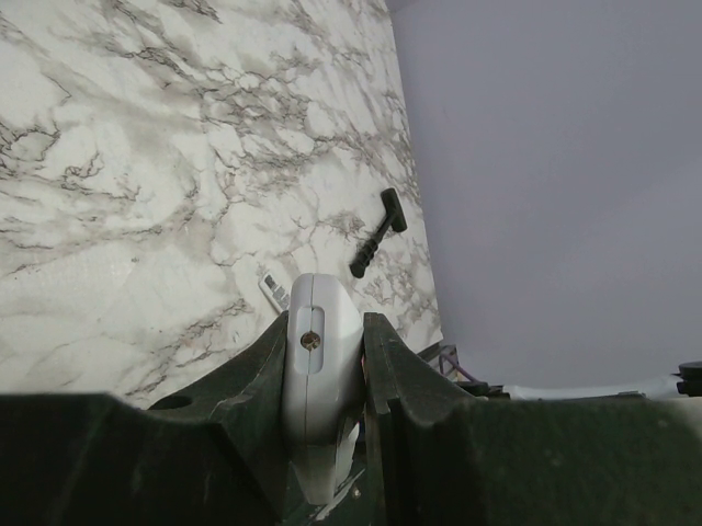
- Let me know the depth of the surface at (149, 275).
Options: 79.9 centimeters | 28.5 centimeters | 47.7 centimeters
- 28.5 centimeters
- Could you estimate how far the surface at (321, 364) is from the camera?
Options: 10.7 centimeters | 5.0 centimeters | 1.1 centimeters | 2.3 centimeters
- 10.7 centimeters
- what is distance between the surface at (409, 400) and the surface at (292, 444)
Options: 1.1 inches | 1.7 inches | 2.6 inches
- 1.7 inches
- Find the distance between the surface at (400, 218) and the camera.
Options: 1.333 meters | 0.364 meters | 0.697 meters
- 0.697 meters
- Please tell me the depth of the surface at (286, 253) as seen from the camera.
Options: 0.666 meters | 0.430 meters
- 0.430 meters
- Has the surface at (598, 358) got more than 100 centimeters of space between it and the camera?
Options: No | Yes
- No
